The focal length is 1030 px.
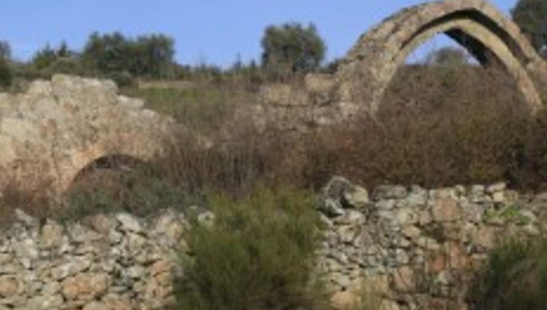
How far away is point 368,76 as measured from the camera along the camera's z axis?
14.2m

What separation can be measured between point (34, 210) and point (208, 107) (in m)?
3.52

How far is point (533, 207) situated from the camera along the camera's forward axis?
10221 mm

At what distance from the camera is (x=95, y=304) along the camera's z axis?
29.4 ft

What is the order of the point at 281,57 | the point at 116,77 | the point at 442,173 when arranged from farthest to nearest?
the point at 116,77, the point at 281,57, the point at 442,173

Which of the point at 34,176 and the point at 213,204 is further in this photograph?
the point at 34,176

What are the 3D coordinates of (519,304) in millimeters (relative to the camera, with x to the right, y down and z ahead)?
(2106, 1274, 8975)

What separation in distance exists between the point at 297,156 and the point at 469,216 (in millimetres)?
2206

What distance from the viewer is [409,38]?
1512 cm

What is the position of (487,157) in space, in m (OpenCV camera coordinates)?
(2.23, 0.03, 10.86)

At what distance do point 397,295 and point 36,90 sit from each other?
22.9ft

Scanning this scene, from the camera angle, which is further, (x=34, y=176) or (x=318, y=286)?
(x=34, y=176)

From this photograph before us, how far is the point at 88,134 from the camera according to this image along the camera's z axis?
1447cm

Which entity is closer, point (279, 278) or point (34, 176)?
point (279, 278)

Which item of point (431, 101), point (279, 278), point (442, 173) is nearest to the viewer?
point (279, 278)

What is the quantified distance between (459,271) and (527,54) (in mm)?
8183

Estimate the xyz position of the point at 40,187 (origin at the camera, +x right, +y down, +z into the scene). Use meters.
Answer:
(-2.72, 0.39, 12.03)

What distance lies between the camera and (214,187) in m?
11.1

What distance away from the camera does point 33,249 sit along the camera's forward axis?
29.2ft

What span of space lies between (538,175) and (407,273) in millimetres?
1988

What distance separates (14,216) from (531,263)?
15.6ft

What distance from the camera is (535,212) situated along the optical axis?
1018 cm

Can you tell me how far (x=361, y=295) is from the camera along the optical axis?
30.6 feet
